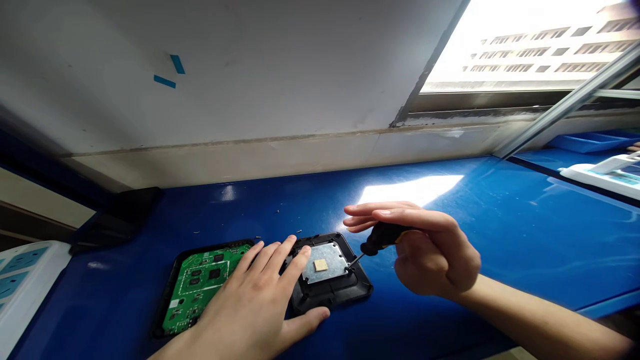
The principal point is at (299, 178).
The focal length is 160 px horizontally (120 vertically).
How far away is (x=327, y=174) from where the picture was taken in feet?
1.473

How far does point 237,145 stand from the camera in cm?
33.8

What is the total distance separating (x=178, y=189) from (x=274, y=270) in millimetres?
334

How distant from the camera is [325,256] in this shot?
230 millimetres

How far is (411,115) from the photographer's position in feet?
1.289

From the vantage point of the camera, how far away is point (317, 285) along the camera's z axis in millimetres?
206

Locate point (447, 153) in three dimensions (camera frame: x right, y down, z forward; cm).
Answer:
(48.4, -10.9, 51.5)

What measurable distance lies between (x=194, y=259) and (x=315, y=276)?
17.7cm

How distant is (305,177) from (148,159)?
34.8 centimetres

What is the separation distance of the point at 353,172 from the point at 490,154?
1.741 ft

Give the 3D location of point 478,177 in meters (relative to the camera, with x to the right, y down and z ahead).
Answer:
(0.489, -0.005, 0.429)

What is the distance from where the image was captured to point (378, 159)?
1.506 feet

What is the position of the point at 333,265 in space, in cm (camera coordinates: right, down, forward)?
(4.7, 16.1, 21.9)

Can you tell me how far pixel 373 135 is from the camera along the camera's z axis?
0.397 m

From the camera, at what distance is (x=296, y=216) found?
0.995 ft

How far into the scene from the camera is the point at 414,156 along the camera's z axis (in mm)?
488

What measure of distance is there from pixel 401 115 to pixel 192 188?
21.86 inches
